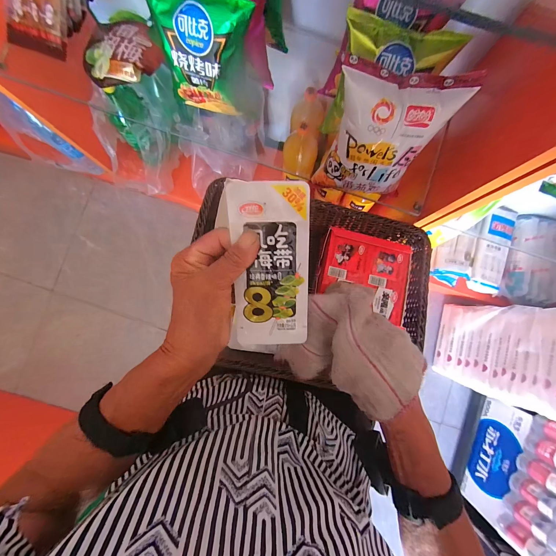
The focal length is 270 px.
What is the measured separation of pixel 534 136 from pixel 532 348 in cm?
62.9

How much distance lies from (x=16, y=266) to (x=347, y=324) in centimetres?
137.4

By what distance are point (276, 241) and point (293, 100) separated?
2.311 feet

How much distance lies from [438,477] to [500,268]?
2.753 ft

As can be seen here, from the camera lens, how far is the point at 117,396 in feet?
0.756

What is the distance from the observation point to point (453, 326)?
3.034 ft

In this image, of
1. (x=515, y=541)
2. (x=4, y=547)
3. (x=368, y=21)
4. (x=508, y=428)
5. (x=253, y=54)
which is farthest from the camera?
(x=508, y=428)

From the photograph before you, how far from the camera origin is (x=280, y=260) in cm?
24.1

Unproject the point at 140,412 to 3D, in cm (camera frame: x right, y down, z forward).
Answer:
(-12.2, 11.9, 23.8)

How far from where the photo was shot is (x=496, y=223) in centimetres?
83.4

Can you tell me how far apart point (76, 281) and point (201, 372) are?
1.034 meters

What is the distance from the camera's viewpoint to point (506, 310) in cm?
80.2

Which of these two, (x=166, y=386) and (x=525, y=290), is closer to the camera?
(x=166, y=386)

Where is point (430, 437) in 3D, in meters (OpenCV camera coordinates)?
(0.144, 0.151, 0.253)

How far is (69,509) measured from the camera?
241mm

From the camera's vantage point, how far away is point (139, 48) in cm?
49.9

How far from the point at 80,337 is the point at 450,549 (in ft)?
3.883

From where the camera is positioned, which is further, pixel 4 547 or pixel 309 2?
pixel 309 2

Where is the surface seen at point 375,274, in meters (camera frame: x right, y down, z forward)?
(0.160, -0.006, 0.439)

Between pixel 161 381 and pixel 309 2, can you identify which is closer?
pixel 161 381

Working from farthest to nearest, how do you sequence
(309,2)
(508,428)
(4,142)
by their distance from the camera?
(4,142) → (508,428) → (309,2)

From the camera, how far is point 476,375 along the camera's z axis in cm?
83.6

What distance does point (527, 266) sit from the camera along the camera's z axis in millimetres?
821
